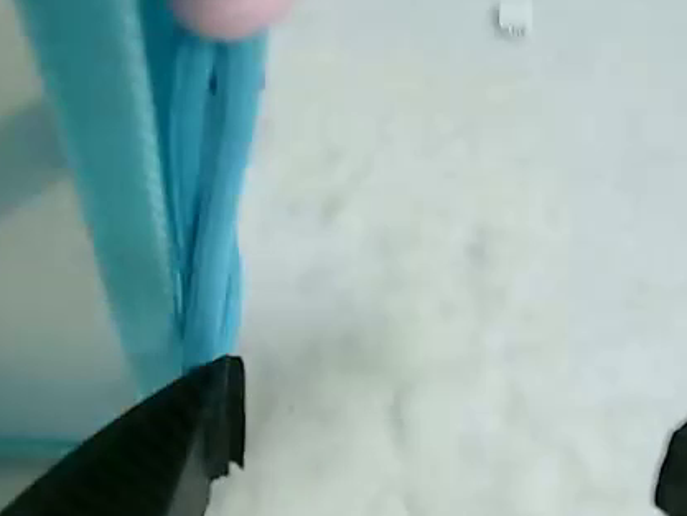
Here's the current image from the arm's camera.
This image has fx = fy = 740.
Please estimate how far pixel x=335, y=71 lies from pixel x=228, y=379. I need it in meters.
0.14
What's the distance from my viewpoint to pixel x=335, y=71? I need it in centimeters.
24
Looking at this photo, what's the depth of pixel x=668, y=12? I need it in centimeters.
28
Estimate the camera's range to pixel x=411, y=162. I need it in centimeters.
23
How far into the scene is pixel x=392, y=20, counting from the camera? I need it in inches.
10
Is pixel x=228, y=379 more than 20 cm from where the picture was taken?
nope
